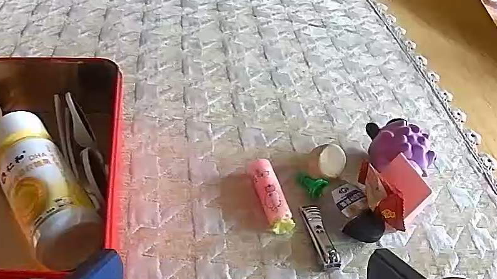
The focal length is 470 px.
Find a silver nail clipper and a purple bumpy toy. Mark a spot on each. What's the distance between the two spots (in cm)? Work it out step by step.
Silver nail clipper: pixel (329, 259), depth ~ 29.4 cm
Purple bumpy toy: pixel (405, 138), depth ~ 34.5 cm
Offset in the image plane ~ 10.5 cm
Depth offset = 34.5 - 29.4 = 5.1 cm
Straight-line distance = sqrt(offset in the image plane**2 + depth offset**2) = sqrt(10.5**2 + 5.1**2) = 11.7 cm
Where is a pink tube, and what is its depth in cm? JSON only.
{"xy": [263, 175], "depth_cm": 33.2}
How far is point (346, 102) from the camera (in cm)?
44.3
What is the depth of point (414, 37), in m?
0.583
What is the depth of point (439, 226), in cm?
34.1
